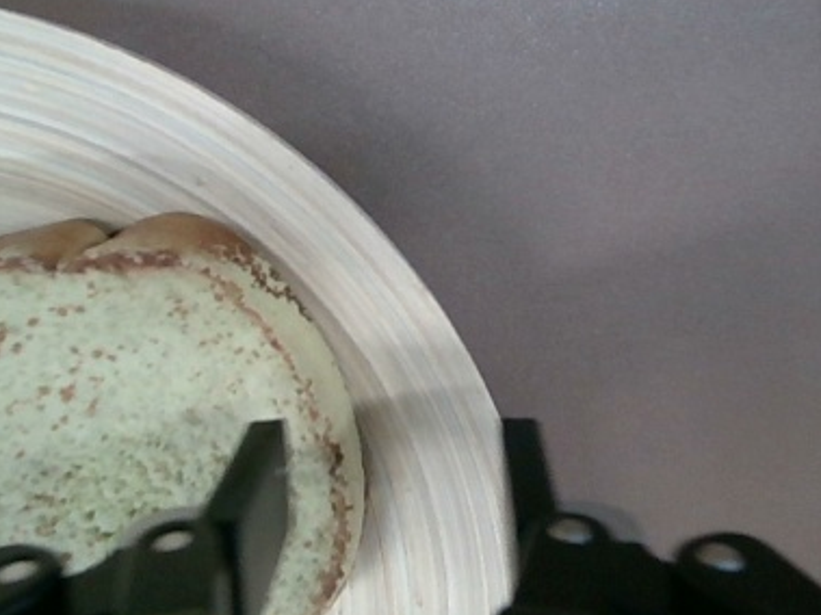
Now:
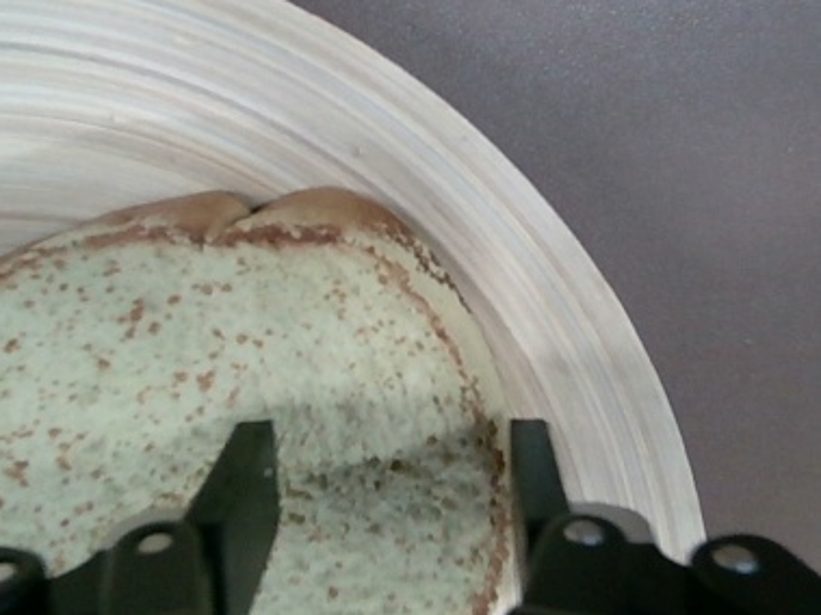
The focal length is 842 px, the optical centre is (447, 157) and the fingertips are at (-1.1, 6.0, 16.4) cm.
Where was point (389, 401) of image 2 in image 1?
[232, 404]
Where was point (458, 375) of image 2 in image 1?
[292, 379]
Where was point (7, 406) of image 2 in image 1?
out of view
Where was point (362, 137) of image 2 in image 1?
[202, 168]
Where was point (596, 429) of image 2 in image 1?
[430, 421]
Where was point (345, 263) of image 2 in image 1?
[184, 283]
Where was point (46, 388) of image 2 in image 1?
out of view
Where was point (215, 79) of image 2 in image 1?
[65, 120]
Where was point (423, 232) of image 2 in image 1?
[264, 250]
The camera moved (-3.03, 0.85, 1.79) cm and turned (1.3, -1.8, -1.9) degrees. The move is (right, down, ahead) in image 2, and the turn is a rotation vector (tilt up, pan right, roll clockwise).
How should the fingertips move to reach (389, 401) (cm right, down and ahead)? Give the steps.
Same point in image 1: (232, 404)
Lens distortion: small
Without the rotation = (232, 404) rotated by (-1.3, 1.8, 1.9) degrees = (250, 416)
Parallax in x = 250 - 389 = -139 px
Pixels from centre = 250 - 447 = -197 px
Depth = (focal length · move right - pixels from centre · move ahead) / parallax = (842 · (-3.03) - (-197) · 1.79) / (-139) = (-2551.26 - (-352.63)) / (-139) = -2198.63 / (-139) = 15.8 cm
Right of the camera = (x - centre x) · depth / focal length = (389 - 447) · 15.8 / 842 = -1.1 cm
Down from the camera = (y - centre y) · depth / focal length = (401 - 157) · 15.8 / 842 = 4.6 cm
From the fingertips = (right, down, depth) - fingertips = (-1.1, 4.6, 15.8) - (-1.1, 6.0, 16.4) = (0.0, -1.4, -0.6) cm
Between the fingers? maybe
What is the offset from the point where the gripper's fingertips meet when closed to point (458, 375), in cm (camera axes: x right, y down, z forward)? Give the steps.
Same point in image 1: (292, 379)
Lens distortion: small
Without the rotation = (292, 379) rotated by (-1.3, 1.8, 1.9) degrees = (311, 393)
Parallax in x = 311 - 458 = -147 px
Pixels from centre = 311 - 447 = -136 px
Depth = (focal length · move right - pixels from centre · move ahead) / parallax = (842 · (-3.03) - (-136) · 1.79) / (-147) = (-2551.26 - (-243.44)) / (-147) = -2307.82 / (-147) = 15.7 cm
Right of the camera = (x - centre x) · depth / focal length = (458 - 447) · 15.7 / 842 = 0.2 cm
Down from the camera = (y - centre y) · depth / focal length = (375 - 157) · 15.7 / 842 = 4.1 cm
From the fingertips = (right, down, depth) - fingertips = (0.2, 4.1, 15.7) - (-1.1, 6.0, 16.4) = (1.3, -1.9, -0.7) cm
Between the fingers? no
